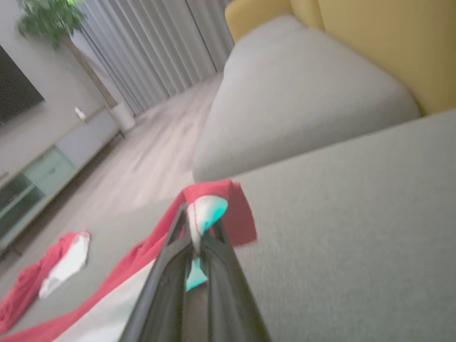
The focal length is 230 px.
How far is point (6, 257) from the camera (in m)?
2.020
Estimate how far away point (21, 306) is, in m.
0.474
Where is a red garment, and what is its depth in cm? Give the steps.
Pixel: (15, 302)
Edge pixels: (19, 274), (40, 288)
Span in pixels = sqrt((40 - 19)**2 + (288 - 274)**2) = 25 px
Actual span ~ 5.3 cm
Distance = focal length * actual span / span in pixels = 230 * 5.3 / 25 = 48.8 cm
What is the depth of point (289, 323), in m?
0.216
